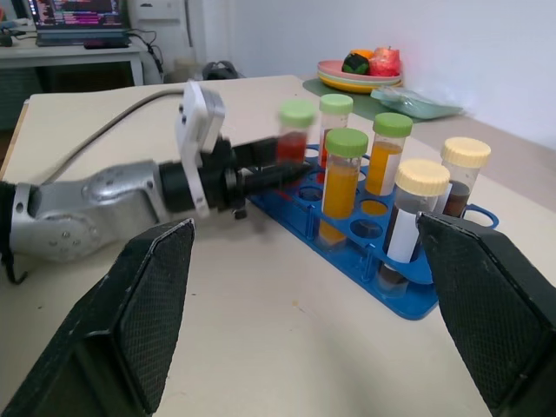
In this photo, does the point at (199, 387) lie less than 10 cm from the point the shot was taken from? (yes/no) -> No.
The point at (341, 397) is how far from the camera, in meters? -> About 0.216 m.
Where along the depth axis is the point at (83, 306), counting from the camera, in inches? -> Around 2.4 in.
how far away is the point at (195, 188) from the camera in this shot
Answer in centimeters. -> 28.3 cm.
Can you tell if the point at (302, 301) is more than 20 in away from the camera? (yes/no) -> No.
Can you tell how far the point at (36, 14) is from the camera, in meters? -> The camera is 1.371 m from the point at (36, 14).
